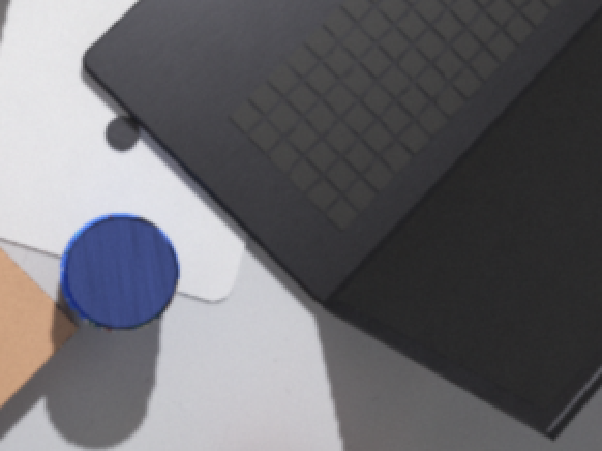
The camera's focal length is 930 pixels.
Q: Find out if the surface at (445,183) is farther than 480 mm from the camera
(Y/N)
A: Y
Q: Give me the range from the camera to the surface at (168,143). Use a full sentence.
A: The range from the camera to the surface at (168,143) is 622 mm.
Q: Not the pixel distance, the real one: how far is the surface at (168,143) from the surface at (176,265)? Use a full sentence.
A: The actual distance between the surface at (168,143) and the surface at (176,265) is close to 117 mm.
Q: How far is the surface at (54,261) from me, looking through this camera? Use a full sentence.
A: From the look of it, the surface at (54,261) is 614 mm from the camera.
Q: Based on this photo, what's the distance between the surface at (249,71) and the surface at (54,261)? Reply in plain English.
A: Straight-line distance, the surface at (249,71) to the surface at (54,261): 187 mm.
